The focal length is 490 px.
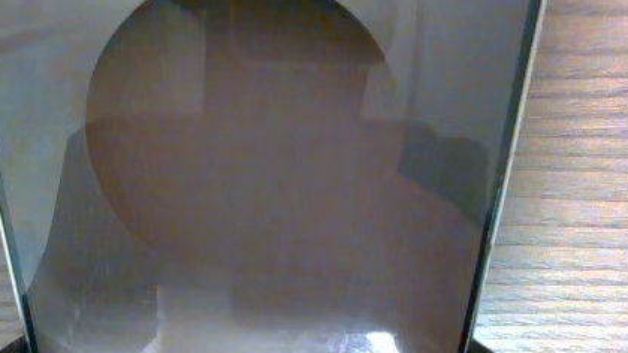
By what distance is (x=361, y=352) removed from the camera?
0.09 m

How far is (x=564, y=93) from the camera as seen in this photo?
0.272 feet

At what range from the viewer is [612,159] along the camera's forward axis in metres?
0.09

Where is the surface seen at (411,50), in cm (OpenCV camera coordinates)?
(1.4, -1.8, 7.3)

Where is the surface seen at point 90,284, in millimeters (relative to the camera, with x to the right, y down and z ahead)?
(-38, 18, 77)

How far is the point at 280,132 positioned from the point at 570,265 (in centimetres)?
6.1

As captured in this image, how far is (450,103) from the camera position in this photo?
0.08 metres

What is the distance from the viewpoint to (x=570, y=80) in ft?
0.27

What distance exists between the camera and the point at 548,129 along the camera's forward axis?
0.278 ft

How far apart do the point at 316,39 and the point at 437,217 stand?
35 mm

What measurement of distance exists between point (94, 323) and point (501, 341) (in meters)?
0.08

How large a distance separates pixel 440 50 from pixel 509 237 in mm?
38

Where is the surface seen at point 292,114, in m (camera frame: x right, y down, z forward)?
(-0.003, -0.009, 0.074)

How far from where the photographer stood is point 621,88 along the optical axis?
0.275 feet

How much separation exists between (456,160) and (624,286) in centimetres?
4.7

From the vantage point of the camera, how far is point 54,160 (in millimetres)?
71

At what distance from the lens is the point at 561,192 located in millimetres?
89
